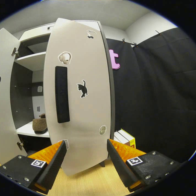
If I'm looking through this camera, how far away is the surface at (95, 138)? Give it in cm. Answer in JSON.
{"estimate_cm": 31.7}
If I'm looking through this camera, how far away is the surface at (37, 138)? Give it in cm. Answer in JSON.
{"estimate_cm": 51.3}
If I'm looking through this camera, how far away is the surface at (32, 92)? Give it in cm. Answer in JSON.
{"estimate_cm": 54.5}
If I'm looking through this camera, how far away is the box at (125, 137)? Give it in cm. Answer in JSON.
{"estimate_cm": 43.3}
If I'm looking through this camera, how far away is the brown shoe at (40, 125)? Give it in cm. Answer in JSON.
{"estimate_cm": 31.9}
If I'm looking through this camera, how far away is the shelf at (29, 131)? Give it in cm. Answer in JSON.
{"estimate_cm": 32.1}
Relative to the camera, is the surface at (125, 44) nearer than the surface at (61, 50)? Answer in JSON.
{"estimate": false}
